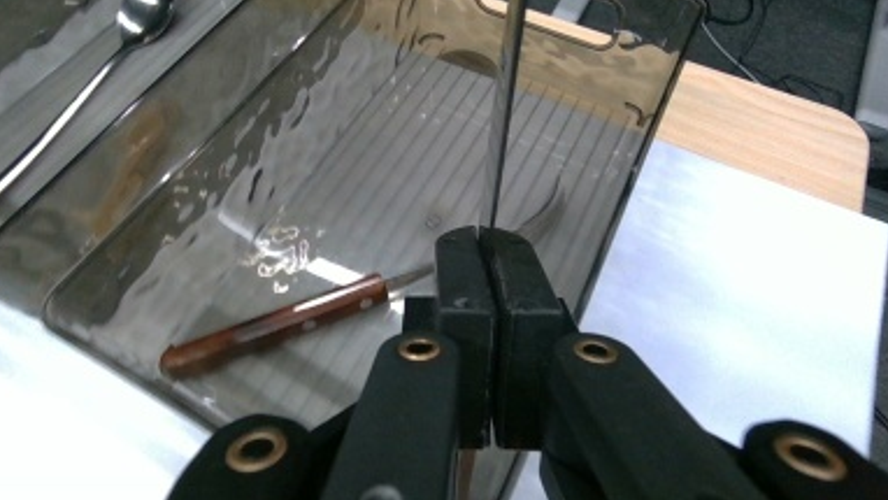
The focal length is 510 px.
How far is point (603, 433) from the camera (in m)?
0.057
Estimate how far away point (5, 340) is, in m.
0.234
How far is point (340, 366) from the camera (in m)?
0.225
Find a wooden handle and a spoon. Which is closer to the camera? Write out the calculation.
Wooden handle: pixel (189, 359), depth: about 22.2 cm
Spoon: pixel (145, 15), depth: about 31.6 cm
Compare the depths: 22.2 < 31.6
Closer to the camera: wooden handle
